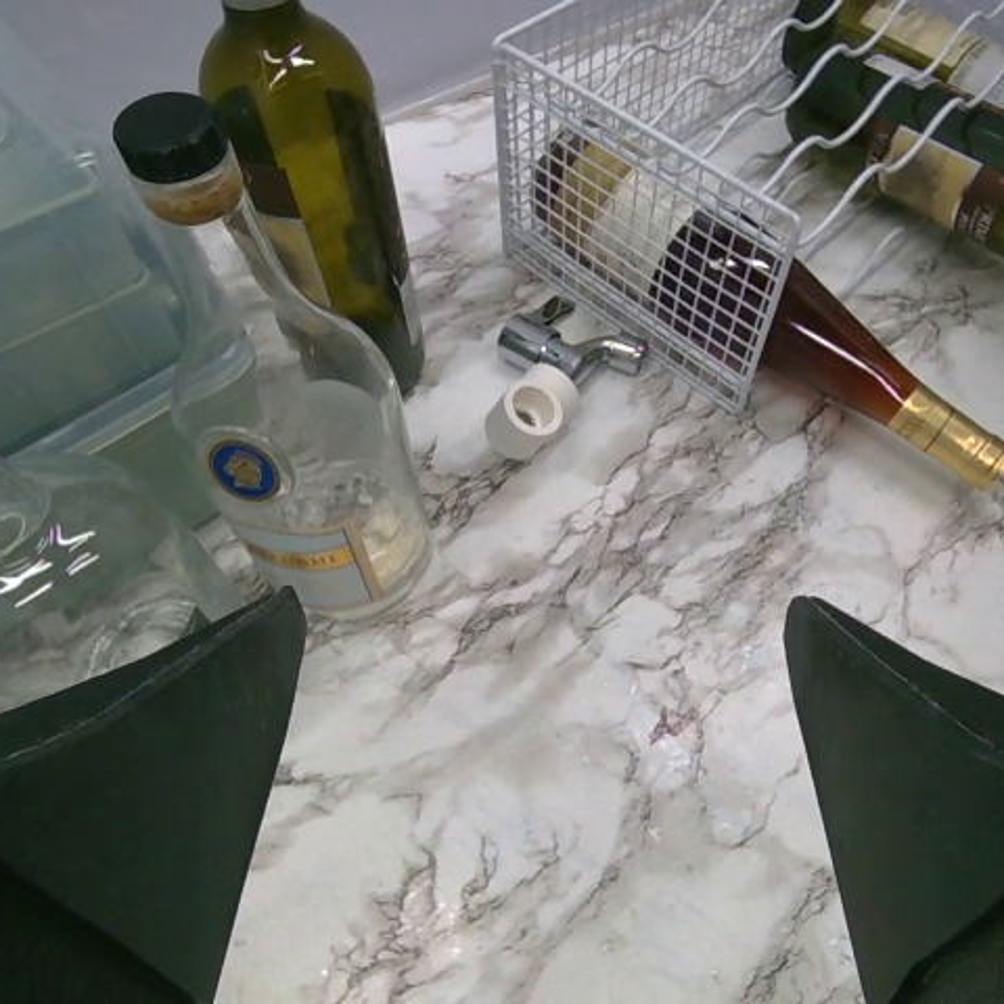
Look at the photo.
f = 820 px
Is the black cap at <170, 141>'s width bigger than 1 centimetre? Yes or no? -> yes
